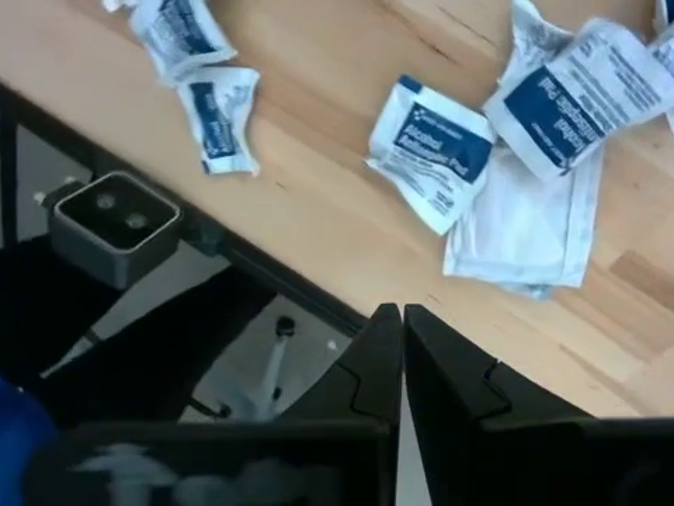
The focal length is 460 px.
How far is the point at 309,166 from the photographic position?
213 millimetres

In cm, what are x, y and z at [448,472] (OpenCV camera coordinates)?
(1.8, 3.5, 7.1)

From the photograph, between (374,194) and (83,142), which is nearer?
(374,194)

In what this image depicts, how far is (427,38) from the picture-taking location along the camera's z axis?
16.7 centimetres

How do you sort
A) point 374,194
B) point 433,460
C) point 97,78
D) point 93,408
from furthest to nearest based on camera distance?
1. point 93,408
2. point 97,78
3. point 374,194
4. point 433,460

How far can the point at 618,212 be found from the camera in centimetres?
17.2

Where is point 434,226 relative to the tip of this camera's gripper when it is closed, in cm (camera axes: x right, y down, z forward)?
(2.3, -2.9, 8.2)

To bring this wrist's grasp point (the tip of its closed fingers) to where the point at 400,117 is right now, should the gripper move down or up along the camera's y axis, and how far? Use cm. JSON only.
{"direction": "up", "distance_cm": 7.1}

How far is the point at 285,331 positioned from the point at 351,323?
1197 mm

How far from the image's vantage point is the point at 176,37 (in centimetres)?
19.8

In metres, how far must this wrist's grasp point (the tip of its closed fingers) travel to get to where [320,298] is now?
0.145

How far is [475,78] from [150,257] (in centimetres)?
16.9

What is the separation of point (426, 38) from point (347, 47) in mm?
32

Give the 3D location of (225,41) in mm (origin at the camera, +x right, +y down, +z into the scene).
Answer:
(-45, -85, 186)

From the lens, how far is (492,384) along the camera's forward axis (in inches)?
2.63

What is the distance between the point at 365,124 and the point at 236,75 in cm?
6.0

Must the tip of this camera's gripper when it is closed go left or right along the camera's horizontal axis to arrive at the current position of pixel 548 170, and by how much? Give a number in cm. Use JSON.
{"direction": "right", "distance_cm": 5.9}

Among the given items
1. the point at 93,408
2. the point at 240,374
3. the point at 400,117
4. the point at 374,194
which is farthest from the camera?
the point at 240,374

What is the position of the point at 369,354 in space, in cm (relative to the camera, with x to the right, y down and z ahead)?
(0.6, 1.7, 7.8)

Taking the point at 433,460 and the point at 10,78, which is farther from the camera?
the point at 10,78

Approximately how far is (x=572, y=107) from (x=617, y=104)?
13 mm

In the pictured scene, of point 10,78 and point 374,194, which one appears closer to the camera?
point 374,194

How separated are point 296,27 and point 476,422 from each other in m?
0.171

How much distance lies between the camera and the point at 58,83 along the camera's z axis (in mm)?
246

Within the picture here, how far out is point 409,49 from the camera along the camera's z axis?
17.1cm

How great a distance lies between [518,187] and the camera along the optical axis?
174 millimetres

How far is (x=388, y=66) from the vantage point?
0.178m
